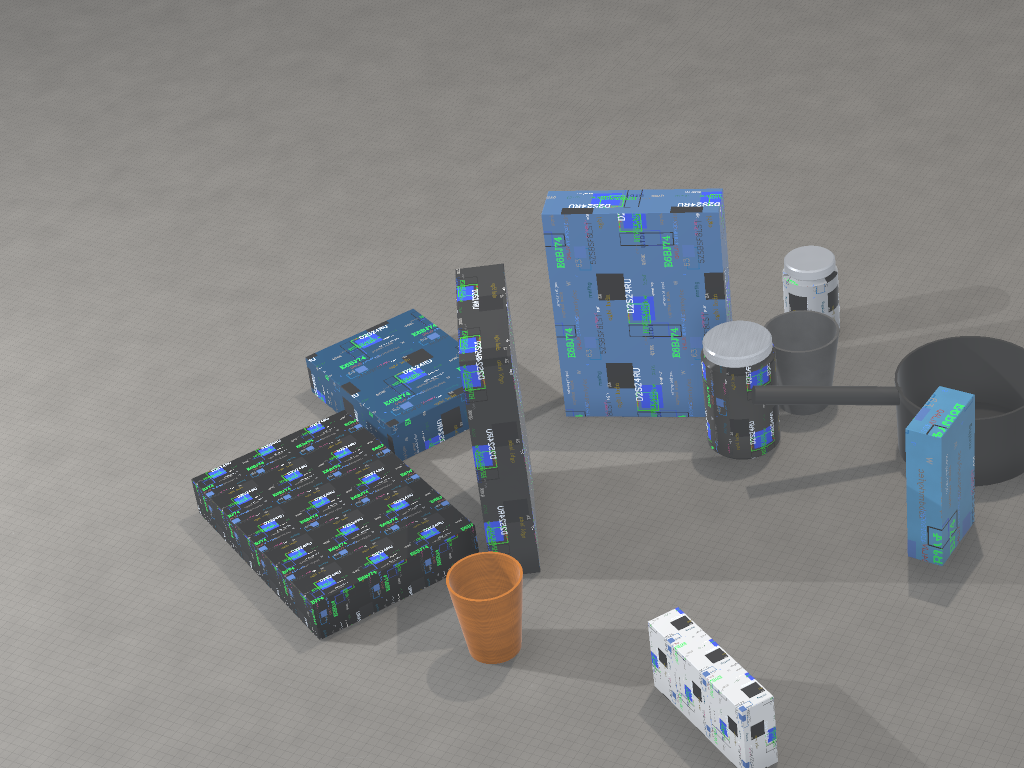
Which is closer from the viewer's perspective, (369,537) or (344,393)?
(369,537)

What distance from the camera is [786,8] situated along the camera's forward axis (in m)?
3.651

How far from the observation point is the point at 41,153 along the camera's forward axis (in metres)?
3.528

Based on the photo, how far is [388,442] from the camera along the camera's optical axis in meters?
2.733

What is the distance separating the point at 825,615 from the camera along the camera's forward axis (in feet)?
7.944

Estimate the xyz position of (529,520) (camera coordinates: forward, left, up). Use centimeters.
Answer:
(249.4, -1.9, -15.1)

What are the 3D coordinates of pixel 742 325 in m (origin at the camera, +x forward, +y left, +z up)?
(2.636, -0.269, 0.068)

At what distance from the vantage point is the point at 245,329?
3.032 m

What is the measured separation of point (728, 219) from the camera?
3125 millimetres

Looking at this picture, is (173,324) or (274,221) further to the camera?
(274,221)

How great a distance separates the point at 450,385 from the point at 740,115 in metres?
0.835

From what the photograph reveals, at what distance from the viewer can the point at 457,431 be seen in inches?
109.14

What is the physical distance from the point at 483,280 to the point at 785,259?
1.610 ft

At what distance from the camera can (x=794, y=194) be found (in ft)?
10.369

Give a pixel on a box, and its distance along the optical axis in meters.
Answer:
(713,691), 2.228 meters

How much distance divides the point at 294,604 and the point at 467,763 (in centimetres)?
32.3

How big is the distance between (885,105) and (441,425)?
0.986m

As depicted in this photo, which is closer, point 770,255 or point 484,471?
point 484,471

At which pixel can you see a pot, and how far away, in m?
[948, 368], 2.678 m
